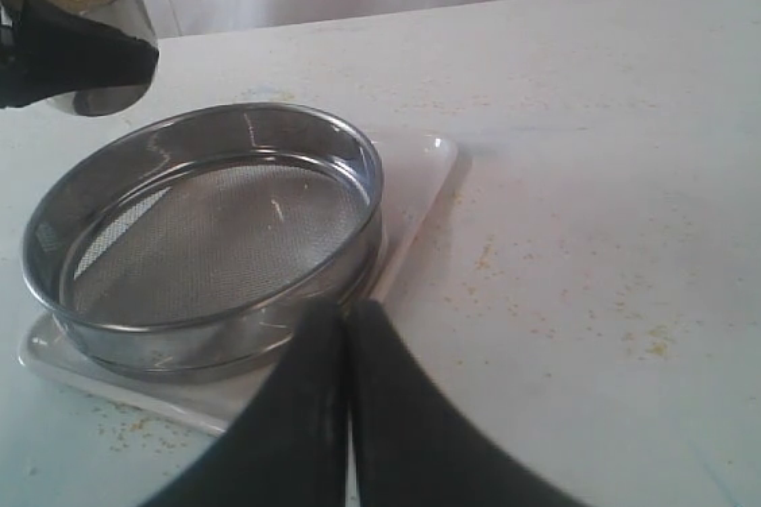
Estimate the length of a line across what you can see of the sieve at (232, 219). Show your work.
True span ≈ 19.6 cm
Edge pixels: (64, 332), (361, 134)
Span in the image = sqrt((361 - 64)^2 + (332 - 134)^2) = 357 px
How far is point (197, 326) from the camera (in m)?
0.299
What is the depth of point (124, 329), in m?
0.306
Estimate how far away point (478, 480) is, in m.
0.064
